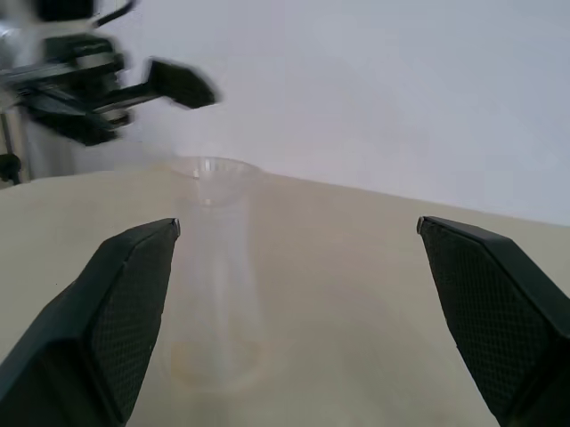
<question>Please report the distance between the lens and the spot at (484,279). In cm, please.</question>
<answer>7.0 centimeters</answer>
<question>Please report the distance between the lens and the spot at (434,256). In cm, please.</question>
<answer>9.2 centimeters</answer>
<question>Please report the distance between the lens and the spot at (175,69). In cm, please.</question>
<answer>25.4 centimeters</answer>
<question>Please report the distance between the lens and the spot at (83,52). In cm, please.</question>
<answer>23.6 centimeters</answer>
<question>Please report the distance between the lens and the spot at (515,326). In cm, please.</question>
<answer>6.2 centimeters</answer>
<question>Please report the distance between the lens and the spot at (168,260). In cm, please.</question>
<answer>9.6 centimeters</answer>
